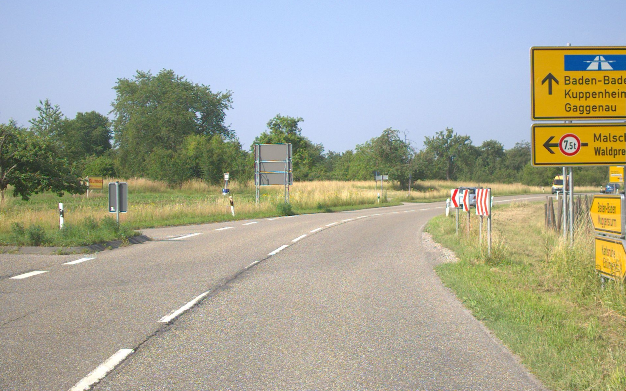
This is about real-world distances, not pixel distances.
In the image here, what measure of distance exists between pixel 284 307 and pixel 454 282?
4.45m

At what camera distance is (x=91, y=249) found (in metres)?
23.8

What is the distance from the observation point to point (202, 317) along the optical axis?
43.0ft

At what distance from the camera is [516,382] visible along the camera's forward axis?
8.94 meters

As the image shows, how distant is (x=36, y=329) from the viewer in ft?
38.8

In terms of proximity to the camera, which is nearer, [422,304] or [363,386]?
[363,386]

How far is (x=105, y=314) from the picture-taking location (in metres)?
13.2

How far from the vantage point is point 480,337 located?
1154cm

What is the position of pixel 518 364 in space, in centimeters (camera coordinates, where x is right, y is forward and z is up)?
(182, 977, -151)

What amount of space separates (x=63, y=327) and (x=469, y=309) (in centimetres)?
521

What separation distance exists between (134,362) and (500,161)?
9.89 metres

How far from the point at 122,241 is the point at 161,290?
10.2 meters

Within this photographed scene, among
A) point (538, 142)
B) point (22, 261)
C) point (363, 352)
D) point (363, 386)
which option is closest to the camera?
point (363, 386)

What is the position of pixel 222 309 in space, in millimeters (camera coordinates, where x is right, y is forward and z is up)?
(-1110, 13971, -1466)

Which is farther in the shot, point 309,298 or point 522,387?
point 309,298

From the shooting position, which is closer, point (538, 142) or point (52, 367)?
point (52, 367)

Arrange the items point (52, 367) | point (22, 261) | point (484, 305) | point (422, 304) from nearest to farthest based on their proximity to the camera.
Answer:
point (52, 367) < point (484, 305) < point (422, 304) < point (22, 261)

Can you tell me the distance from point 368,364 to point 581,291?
24.7 ft

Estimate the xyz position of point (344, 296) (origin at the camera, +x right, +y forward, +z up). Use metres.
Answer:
(0.48, 15.80, -1.47)

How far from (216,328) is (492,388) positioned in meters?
4.18

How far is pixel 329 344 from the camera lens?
10.9 meters

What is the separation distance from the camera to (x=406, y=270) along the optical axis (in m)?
21.2

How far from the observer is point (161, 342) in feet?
36.1
